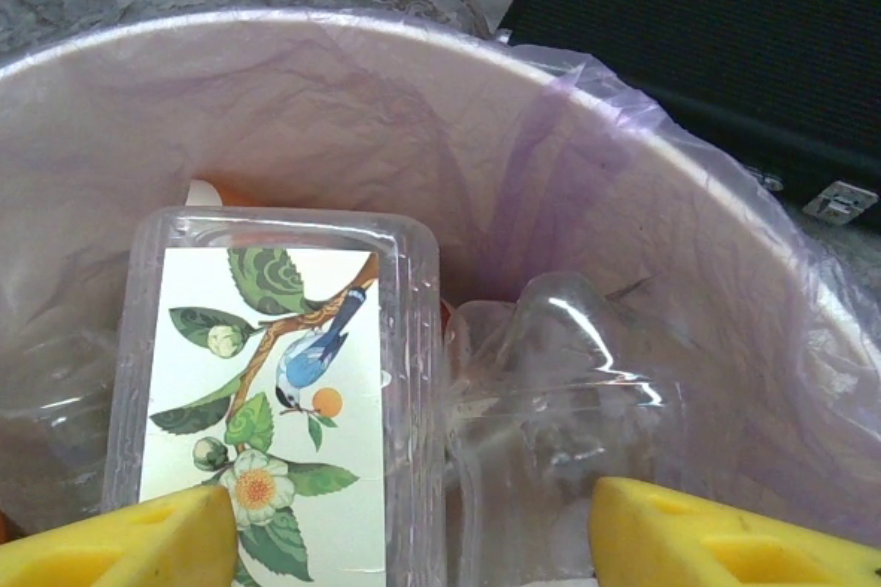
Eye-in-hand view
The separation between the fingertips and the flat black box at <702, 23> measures 40.2 cm.
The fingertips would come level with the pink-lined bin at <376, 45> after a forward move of 6.6 cm.
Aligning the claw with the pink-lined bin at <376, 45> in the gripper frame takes 0.7 cm to the left and 6.6 cm up.
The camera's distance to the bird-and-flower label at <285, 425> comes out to 9.3 cm.
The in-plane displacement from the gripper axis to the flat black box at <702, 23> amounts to 19.4 cm to the right and 7.0 cm up.
